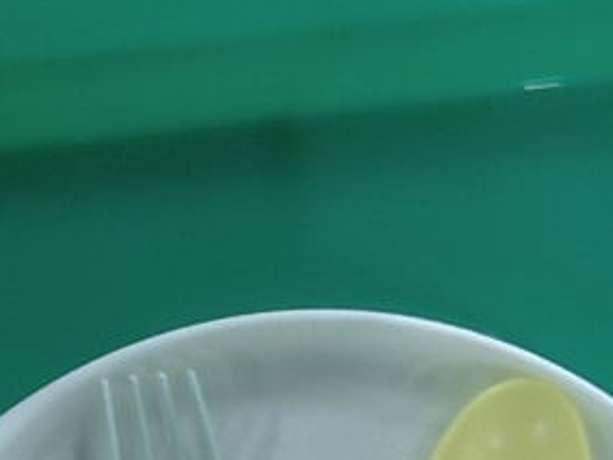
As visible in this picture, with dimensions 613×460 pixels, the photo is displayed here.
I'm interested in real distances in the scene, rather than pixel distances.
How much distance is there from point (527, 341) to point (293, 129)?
0.062m

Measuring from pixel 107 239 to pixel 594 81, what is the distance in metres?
0.100

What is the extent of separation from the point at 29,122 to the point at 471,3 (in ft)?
0.274

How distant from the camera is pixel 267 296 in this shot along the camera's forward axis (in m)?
0.198

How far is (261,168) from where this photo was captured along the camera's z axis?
0.198 metres

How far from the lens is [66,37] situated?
17.1cm

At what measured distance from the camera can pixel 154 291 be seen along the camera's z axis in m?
0.198

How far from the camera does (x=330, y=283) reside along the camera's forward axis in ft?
0.649

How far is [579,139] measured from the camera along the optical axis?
0.197 meters

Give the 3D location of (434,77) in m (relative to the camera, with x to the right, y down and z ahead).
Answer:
(0.024, -0.029, 0.189)

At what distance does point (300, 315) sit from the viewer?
0.183 m

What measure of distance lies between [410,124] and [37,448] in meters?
0.093

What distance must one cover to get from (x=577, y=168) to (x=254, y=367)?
0.074 meters

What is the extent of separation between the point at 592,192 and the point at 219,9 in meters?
0.081

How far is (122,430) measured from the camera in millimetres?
186

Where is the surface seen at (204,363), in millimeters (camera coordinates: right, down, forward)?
(-19, 24, 185)

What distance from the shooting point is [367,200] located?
0.198 m

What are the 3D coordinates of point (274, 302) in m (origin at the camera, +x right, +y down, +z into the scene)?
(-0.006, 0.014, 0.198)
